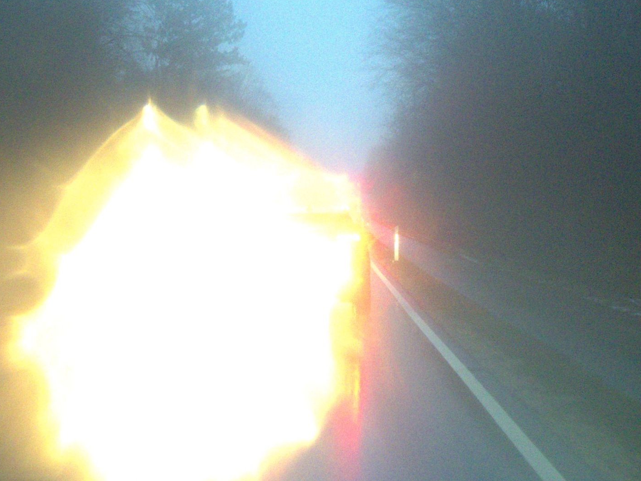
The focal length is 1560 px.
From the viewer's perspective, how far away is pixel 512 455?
1029 centimetres

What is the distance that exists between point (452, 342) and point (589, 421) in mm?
5694

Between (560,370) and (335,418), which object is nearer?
(560,370)

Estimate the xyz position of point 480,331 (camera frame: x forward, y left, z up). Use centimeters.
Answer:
(1981, -204, -116)

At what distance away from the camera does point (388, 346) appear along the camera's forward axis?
21.0 m

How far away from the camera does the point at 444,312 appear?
2426cm

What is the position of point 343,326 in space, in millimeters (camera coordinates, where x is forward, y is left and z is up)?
(20975, -302, -1146)

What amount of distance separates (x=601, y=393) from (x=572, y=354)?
3.54 metres

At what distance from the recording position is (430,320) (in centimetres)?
2111

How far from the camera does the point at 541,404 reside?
12681 millimetres

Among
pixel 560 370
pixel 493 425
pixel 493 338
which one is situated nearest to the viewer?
pixel 493 425

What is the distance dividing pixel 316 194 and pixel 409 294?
183 cm

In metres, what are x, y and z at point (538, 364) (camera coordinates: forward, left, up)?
(15.45, -2.16, -1.22)

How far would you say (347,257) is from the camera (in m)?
21.0

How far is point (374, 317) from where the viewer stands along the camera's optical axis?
2108 centimetres

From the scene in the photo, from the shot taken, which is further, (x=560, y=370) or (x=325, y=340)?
(x=325, y=340)

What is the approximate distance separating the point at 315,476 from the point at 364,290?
2.55 metres

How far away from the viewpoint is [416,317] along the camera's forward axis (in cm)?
2114

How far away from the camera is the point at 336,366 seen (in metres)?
21.1

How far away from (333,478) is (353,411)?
0.98 m

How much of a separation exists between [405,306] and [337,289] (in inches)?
37.2

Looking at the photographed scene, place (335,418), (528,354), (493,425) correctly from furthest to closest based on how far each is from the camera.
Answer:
(335,418) → (528,354) → (493,425)

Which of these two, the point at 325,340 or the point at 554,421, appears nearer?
the point at 554,421
